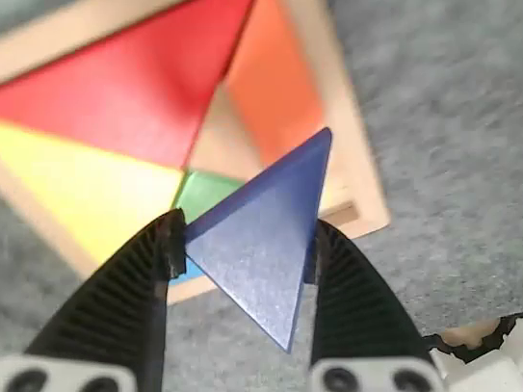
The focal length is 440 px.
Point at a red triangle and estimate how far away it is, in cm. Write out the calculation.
Location: (130, 94)
Edges: (108, 37), (166, 165)
Span in pixels = √((166 − 108)² + (165 − 37)²) = 141 px
Real span ≈ 5.0 cm
Distance from the camera = focal length × real span ÷ span in pixels = 440 × 5.0 ÷ 141 = 15.6 cm
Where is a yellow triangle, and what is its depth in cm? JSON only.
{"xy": [100, 193], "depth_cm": 16.9}
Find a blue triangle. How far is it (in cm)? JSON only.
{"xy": [249, 243], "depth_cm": 11.5}
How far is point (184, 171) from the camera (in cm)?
16.5
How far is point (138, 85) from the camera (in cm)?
14.4
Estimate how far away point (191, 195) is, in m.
0.17
